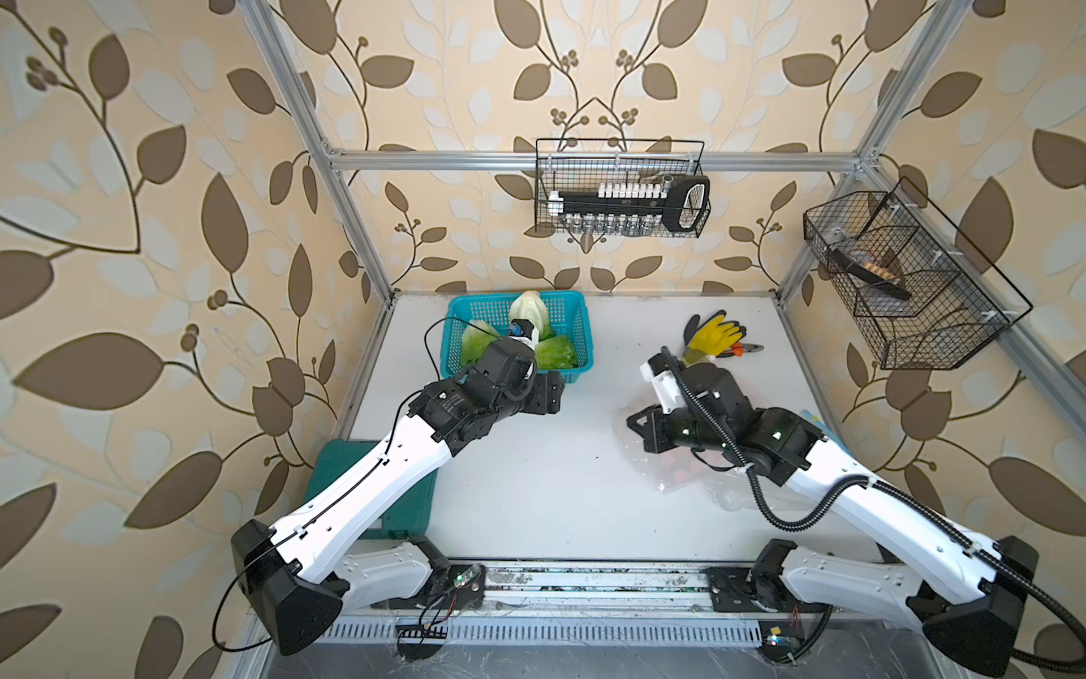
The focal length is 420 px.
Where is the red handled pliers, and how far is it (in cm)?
(737, 349), 107.8 cm
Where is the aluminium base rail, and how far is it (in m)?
(594, 606), 0.747 m
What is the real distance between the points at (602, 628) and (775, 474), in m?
0.447
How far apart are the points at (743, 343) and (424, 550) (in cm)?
88.5
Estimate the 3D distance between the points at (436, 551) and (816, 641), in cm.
64.9
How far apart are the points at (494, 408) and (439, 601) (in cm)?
43.8
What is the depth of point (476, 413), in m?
0.496
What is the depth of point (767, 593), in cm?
65.7
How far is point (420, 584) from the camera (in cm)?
62.6
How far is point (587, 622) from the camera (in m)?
0.722
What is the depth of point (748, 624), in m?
0.721
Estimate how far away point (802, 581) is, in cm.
60.1
